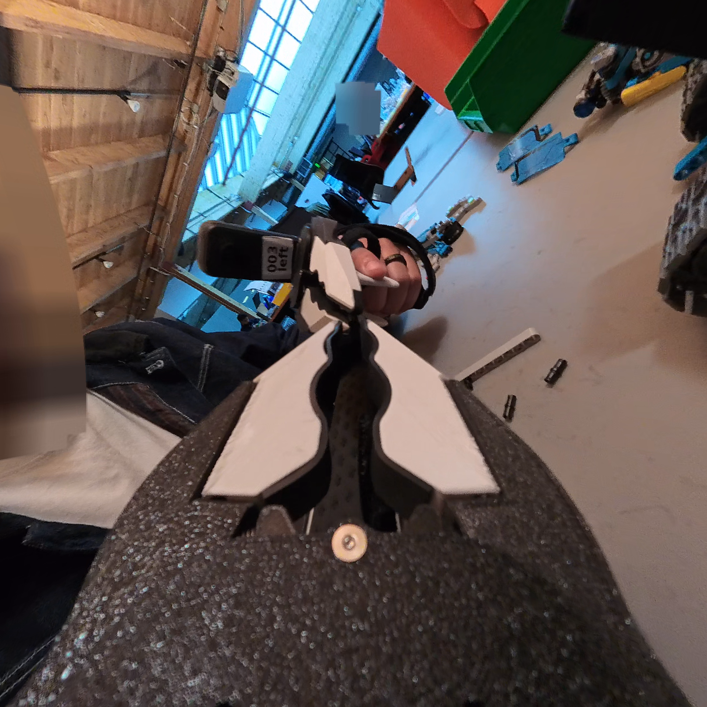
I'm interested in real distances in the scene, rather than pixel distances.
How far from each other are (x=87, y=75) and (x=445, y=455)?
4780 mm

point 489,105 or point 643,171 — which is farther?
point 489,105

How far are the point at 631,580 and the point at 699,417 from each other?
0.070 metres

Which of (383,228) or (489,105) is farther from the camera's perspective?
(489,105)

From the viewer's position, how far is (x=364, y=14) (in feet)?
15.883

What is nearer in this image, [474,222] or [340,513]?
[340,513]

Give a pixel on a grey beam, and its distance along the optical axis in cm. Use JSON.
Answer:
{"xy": [501, 355], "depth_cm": 22.0}

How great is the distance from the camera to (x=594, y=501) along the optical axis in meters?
0.134

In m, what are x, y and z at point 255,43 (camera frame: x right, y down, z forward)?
(-1.550, -4.893, 4.684)

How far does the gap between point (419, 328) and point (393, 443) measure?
0.975 feet

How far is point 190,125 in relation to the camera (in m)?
4.420

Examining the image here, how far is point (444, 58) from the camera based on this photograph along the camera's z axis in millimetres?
582

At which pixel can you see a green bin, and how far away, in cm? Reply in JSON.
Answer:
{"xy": [508, 76], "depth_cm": 38.5}

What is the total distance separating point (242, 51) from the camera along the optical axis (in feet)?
12.954

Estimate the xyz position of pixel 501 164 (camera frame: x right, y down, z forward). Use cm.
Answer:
(19.5, -25.0, 39.2)

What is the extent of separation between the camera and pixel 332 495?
280 mm

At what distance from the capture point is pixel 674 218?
0.418 feet

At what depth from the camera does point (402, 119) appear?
2560 mm

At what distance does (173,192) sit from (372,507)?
6.204 meters
